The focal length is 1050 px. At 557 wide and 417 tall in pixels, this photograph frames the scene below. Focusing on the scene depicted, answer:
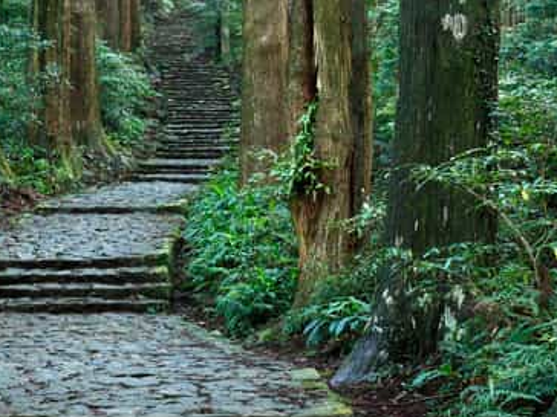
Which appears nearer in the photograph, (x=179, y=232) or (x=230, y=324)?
(x=230, y=324)

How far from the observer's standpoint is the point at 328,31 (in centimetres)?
985

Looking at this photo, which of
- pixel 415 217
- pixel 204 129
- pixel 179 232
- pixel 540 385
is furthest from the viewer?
pixel 204 129

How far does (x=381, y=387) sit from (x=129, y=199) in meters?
11.9

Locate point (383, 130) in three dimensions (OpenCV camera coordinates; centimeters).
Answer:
(161, -121, 1658)

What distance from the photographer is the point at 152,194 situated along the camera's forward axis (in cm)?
1960

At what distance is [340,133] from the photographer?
390 inches

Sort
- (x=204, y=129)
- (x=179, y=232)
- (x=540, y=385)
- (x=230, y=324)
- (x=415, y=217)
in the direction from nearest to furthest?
(x=540, y=385) → (x=415, y=217) → (x=230, y=324) → (x=179, y=232) → (x=204, y=129)

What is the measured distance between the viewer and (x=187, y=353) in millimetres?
9523

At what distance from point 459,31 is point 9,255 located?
25.4 feet

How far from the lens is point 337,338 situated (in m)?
9.05

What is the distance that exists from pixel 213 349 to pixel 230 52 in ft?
91.9

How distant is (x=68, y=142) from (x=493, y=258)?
47.8 ft

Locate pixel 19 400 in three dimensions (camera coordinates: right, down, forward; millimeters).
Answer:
(-1786, 1334, 7194)

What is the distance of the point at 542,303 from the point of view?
6825 mm

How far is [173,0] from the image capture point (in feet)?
172

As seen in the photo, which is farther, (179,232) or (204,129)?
(204,129)

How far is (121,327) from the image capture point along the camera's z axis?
11.0 m

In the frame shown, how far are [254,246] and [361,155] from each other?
3.23 meters

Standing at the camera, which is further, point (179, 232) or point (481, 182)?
point (179, 232)

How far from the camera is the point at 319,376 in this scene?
8.23 metres

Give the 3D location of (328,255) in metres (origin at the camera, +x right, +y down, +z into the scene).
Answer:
(0.46, 0.44, 10.04)

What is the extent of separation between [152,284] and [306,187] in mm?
3538
